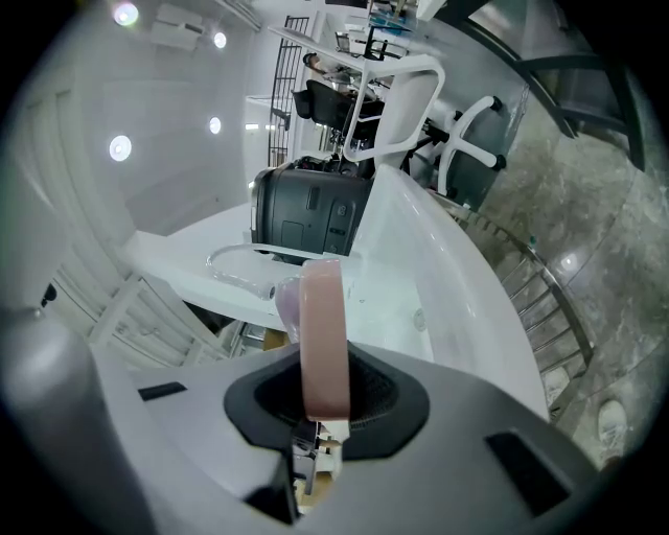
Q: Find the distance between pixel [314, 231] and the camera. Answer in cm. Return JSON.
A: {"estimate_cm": 86}
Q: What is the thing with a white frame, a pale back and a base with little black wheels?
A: A swivel office chair.
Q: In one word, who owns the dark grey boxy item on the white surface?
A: Unknown
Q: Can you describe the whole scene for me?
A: This is a wide fisheye view, turned on its side, of a bright indoor space with white furniture and a grey tiled floor. A gripper in the foreground is by a pinkish object, with a white surface and a dark grey boxy item beyond it. Further back there are office chairs, a person sitting down and round lights on the ceiling.
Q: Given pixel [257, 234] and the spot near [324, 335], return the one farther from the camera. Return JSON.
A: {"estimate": "pixel [257, 234]"}
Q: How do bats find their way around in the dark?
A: Many bats use echolocation, making high-pitched calls and listening for the echoes.
